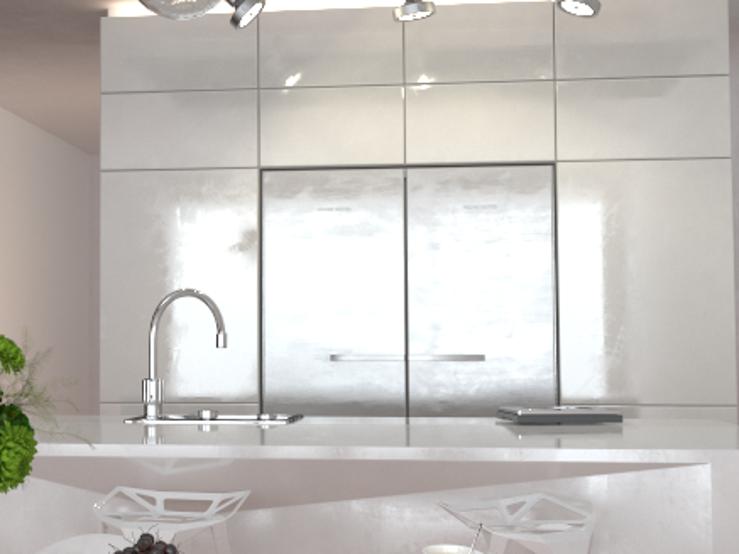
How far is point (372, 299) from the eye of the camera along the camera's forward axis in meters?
5.78

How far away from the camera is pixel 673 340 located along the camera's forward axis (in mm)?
5703

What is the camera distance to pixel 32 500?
3.91 m

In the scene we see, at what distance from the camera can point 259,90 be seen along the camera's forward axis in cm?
583

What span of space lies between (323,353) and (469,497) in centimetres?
198

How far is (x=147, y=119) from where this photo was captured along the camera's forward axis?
5852 millimetres

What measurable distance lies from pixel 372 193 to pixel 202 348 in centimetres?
89

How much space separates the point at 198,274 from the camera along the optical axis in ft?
19.1

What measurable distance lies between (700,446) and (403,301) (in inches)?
81.9

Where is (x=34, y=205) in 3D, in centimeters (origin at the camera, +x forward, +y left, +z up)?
(909, 206, 44)

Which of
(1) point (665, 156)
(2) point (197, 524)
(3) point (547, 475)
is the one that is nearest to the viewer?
(2) point (197, 524)

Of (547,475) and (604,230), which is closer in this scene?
(547,475)

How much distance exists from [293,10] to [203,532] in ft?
8.38

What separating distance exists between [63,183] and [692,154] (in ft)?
17.0

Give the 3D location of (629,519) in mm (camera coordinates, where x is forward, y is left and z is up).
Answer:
(3805, -636, -598)

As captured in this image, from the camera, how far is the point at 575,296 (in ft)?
18.8

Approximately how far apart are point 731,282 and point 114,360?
234 centimetres

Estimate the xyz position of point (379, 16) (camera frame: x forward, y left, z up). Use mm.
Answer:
(5819, -37, 1010)

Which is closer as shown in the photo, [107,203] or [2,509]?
[2,509]

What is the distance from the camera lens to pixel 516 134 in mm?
5768

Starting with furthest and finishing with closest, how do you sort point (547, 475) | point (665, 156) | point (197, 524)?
point (665, 156) → point (547, 475) → point (197, 524)

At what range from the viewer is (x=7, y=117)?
8.53 meters

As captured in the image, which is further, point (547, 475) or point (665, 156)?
point (665, 156)
